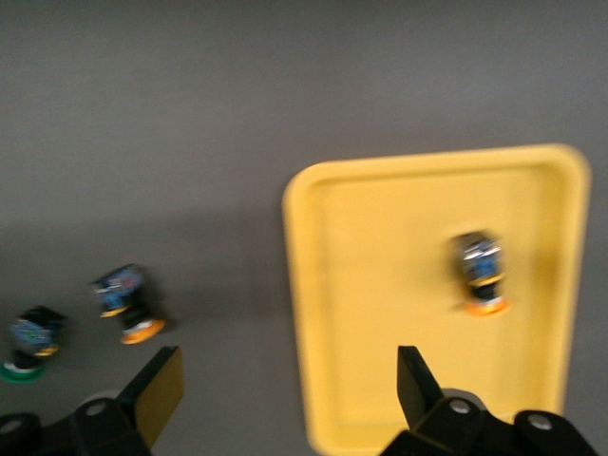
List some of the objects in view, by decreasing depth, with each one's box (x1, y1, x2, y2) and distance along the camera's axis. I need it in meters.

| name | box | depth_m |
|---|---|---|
| small bottle with green cap | [0, 306, 66, 384] | 0.391 |
| yellow plastic tray | [284, 144, 589, 456] | 0.381 |
| small bottle with orange cap | [91, 264, 165, 345] | 0.373 |
| small bottle with orange cap | [456, 231, 507, 315] | 0.336 |

